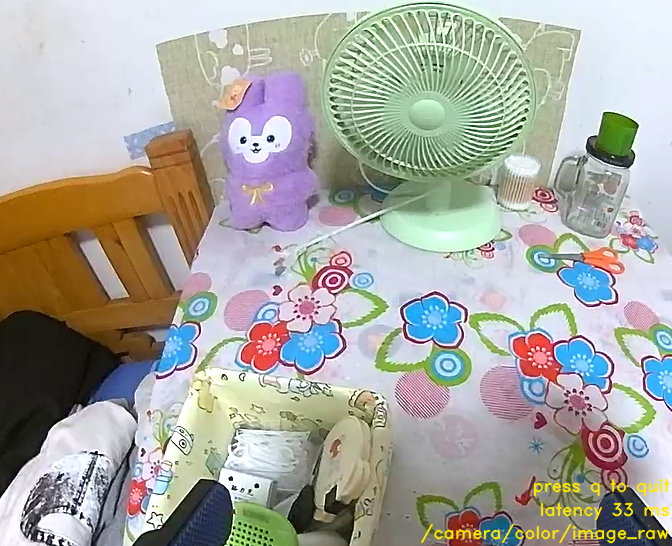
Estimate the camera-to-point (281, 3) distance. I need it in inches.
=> 20.4 in
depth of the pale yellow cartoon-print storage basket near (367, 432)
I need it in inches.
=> 11.6 in
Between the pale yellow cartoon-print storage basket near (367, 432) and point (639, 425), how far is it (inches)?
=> 11.6 in
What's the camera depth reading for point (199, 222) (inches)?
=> 27.6 in
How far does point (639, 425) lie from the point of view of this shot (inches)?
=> 13.8 in
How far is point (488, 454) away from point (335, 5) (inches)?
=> 22.7 in
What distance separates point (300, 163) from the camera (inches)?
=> 23.6 in
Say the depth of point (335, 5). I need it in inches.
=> 20.4 in
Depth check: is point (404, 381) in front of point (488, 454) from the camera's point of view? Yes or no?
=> No
